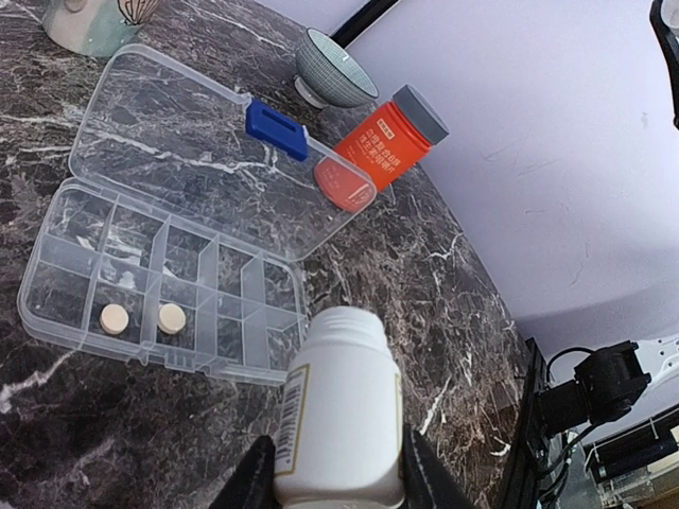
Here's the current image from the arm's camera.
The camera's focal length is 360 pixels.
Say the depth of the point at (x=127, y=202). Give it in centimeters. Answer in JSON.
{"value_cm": 14.2}

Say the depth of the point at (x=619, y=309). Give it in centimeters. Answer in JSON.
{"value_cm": 49.5}

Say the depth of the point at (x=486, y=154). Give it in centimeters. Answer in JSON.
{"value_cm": 59.7}

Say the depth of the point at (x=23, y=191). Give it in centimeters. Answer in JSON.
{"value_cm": 11.5}

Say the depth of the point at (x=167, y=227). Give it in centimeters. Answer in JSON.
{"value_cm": 15.2}

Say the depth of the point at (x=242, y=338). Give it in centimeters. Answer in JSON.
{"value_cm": 15.7}

